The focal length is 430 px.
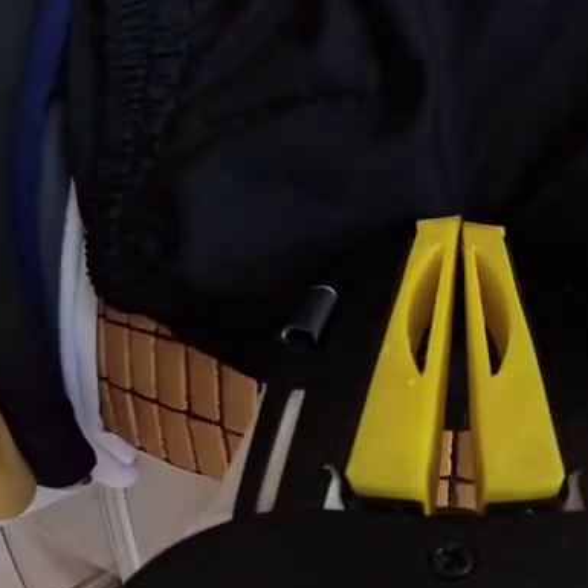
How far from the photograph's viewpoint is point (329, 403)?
3.12 inches

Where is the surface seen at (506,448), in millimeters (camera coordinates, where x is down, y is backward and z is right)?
(26, -63, 32)

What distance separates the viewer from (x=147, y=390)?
260 millimetres

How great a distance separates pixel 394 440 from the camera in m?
0.070

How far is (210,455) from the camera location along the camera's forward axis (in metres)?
0.242

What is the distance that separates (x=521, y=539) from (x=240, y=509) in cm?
4.4

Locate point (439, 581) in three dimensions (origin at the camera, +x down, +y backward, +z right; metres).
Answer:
(0.037, -0.047, 0.015)

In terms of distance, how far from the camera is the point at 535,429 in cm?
6.3

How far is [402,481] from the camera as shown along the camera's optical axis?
0.212 ft

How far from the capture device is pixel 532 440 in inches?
2.43

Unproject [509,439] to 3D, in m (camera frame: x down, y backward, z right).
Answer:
(0.025, -0.064, 0.033)

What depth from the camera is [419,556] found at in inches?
1.99

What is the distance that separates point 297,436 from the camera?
0.076 m
